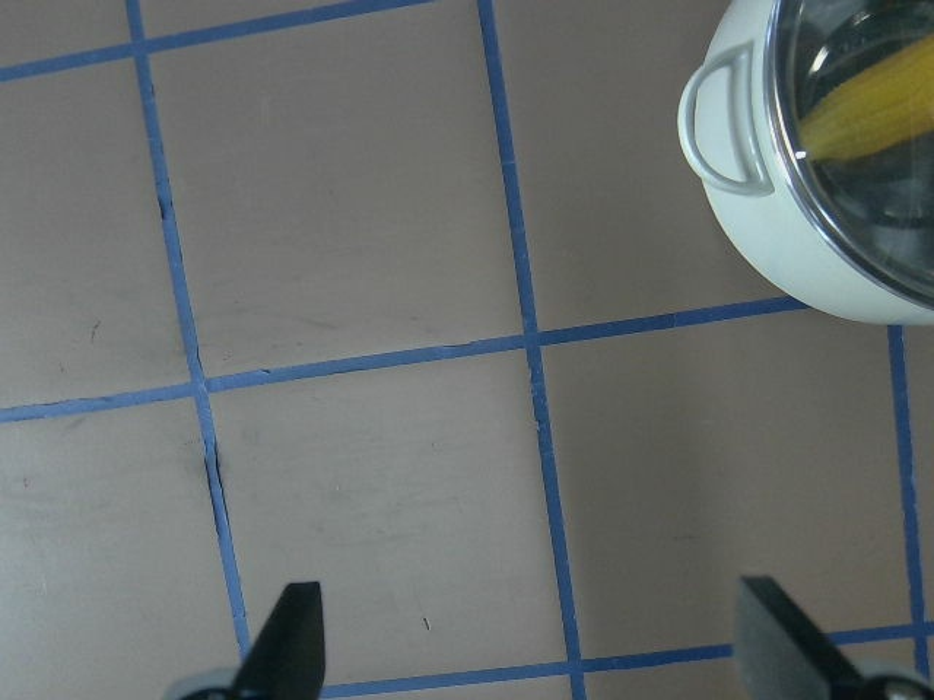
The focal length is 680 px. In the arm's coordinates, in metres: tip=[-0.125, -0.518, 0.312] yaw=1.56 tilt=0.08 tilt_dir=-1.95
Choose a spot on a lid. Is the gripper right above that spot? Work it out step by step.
Lid: pixel (848, 61)
Spot straight below the gripper: (522, 400)
Gap right in the image ~ 0.186 m
Gap up in the image ~ 0.202 m
Image right, in the arm's axes = (cos(yaw), sin(yaw)) = (cos(1.56), sin(1.56)) = (0.011, 1.000)
Image up, in the arm's axes = (-sin(yaw), cos(yaw)) = (-1.000, 0.011)
Move = gap right * image right + gap up * image up = 0.186 * (0.011, 1.000) + 0.202 * (-1.000, 0.011) = (-0.200, 0.188) m
Target = tip + move = (-0.125, -0.518) + (-0.200, 0.188) = (-0.325, -0.330) m
Length of the move = sqrt((-0.200)**2 + 0.188**2) = 0.274 m
Lined up (within 0.02 m)? 0.274 >= 0.02, so no
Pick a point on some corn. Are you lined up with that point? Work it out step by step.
Corn: pixel (883, 108)
Spot straight below the gripper: (522, 400)
Gap right in the image ~ 0.191 m
Gap up in the image ~ 0.168 m
Image right, in the arm's axes = (cos(yaw), sin(yaw)) = (cos(1.56), sin(1.56)) = (0.011, 1.000)
Image up, in the arm's axes = (-sin(yaw), cos(yaw)) = (-1.000, 0.011)
Move = gap right * image right + gap up * image up = 0.191 * (0.011, 1.000) + 0.168 * (-1.000, 0.011) = (-0.166, 0.193) m
Target = tip + move = (-0.125, -0.518) + (-0.166, 0.193) = (-0.291, -0.325) m
Length of the move = sqrt((-0.166)**2 + 0.193**2) = 0.255 m
Lined up (within 0.02 m)? 0.255 >= 0.02, so no
